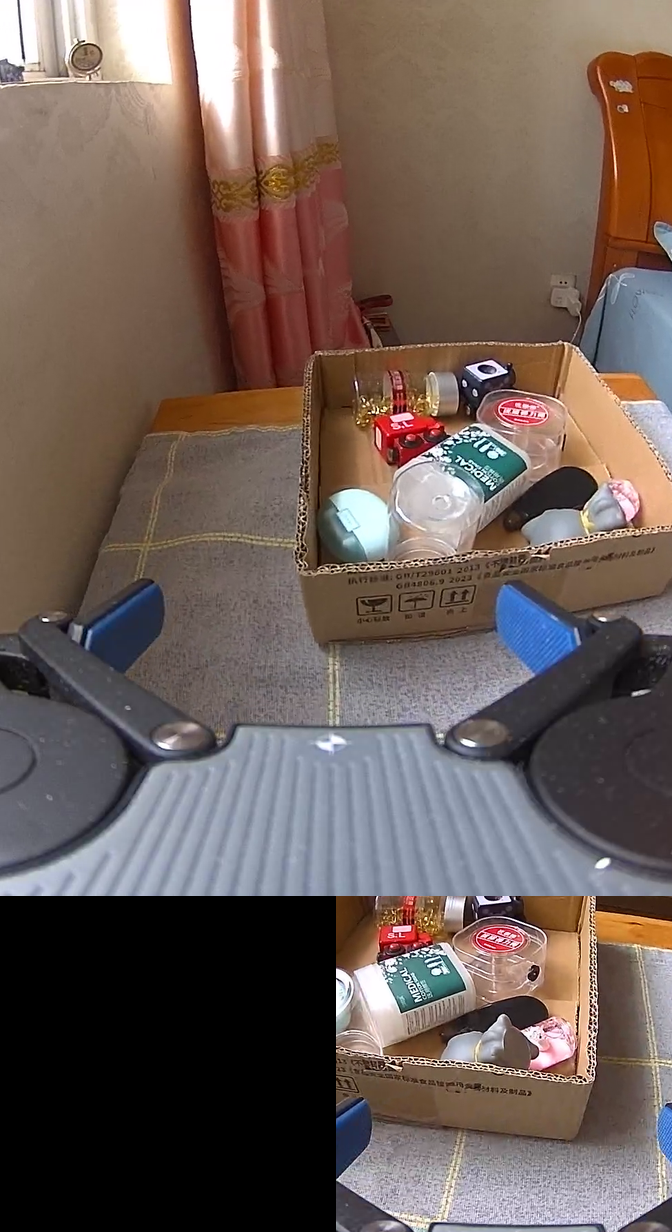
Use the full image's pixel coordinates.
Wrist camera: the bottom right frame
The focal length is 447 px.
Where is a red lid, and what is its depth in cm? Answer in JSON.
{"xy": [498, 939], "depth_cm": 37.7}
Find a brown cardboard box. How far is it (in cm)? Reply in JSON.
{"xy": [436, 1099], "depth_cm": 28.0}
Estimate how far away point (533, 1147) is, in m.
0.30
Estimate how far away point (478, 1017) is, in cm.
35.1
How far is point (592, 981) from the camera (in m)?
0.32
